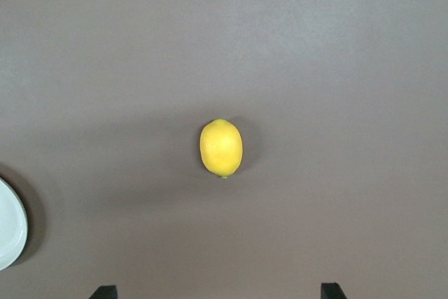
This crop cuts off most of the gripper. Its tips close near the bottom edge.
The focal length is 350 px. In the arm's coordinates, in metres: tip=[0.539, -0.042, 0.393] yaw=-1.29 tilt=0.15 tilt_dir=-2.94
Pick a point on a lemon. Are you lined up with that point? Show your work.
Lemon: at (219, 139)
Where the gripper would land: (235, 140)
Error right in the image ~ -0.023 m
Error up in the image ~ 0.003 m
Image right, in the arm's axes = (cos(yaw), sin(yaw)) = (cos(-1.29), sin(-1.29)) = (0.277, -0.961)
Image up, in the arm's axes = (-sin(yaw), cos(yaw)) = (0.961, 0.277)
Move = error right * image right + error up * image up = -0.023 * (0.277, -0.961) + 0.003 * (0.961, 0.277) = (-0.003, 0.023) m
New position = tip + move = (0.539, -0.042) + (-0.003, 0.023) = (0.536, -0.019) m
Length of the move = sqrt((-0.003)**2 + 0.023**2) = 0.023 m
Lined up (within 0.02 m)? 0.023 >= 0.02, so no
